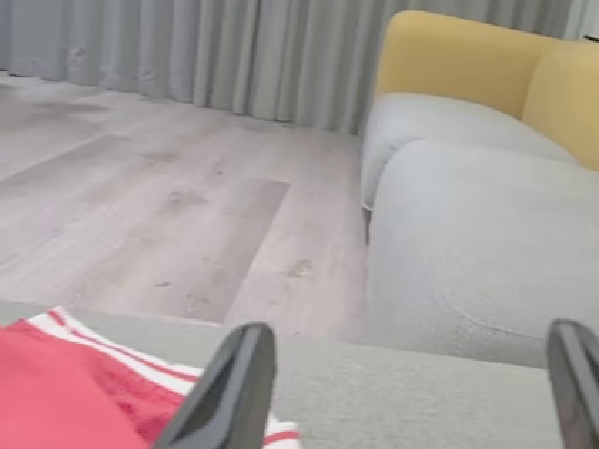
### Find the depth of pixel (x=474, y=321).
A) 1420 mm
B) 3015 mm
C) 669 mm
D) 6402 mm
C

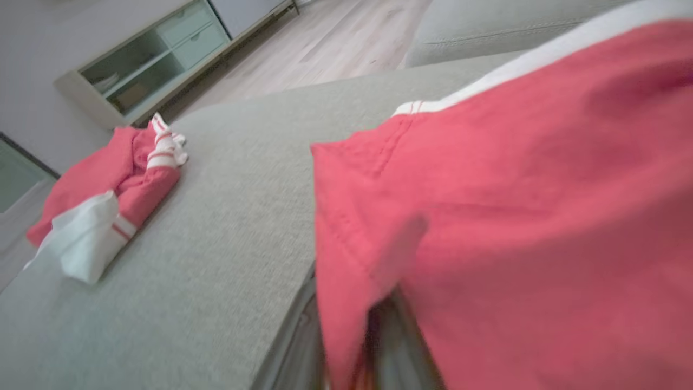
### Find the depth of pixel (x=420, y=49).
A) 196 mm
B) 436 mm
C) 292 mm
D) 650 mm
B

